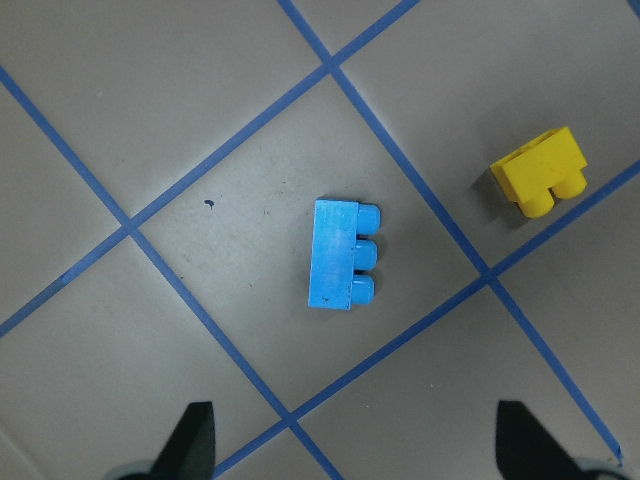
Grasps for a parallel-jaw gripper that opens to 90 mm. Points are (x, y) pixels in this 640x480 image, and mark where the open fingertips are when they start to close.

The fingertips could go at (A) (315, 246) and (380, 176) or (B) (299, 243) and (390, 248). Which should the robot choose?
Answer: B

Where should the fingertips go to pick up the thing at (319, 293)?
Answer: [[301, 248], [386, 255]]

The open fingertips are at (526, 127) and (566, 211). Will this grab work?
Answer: Yes

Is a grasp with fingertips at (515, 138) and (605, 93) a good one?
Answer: No

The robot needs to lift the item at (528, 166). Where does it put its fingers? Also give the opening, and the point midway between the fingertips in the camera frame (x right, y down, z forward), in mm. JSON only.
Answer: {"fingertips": [[517, 138], [555, 212]], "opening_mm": 75, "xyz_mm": [189, -59, 410]}

